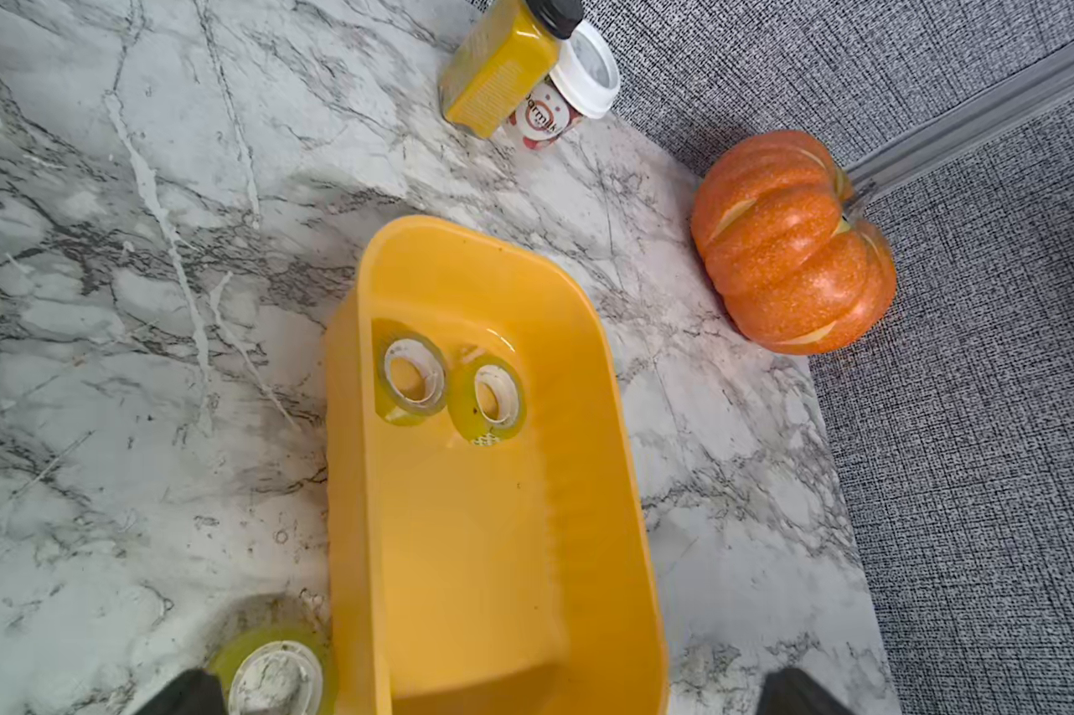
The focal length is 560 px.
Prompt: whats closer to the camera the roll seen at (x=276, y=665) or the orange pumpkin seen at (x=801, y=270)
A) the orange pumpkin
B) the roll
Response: B

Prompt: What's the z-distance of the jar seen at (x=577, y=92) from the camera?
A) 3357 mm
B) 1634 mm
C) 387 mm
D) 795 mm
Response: C

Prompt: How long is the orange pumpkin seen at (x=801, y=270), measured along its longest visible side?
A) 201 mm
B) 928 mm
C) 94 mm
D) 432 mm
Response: A

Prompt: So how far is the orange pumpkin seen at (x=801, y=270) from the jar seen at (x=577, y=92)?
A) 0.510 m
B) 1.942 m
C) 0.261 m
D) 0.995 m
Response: C

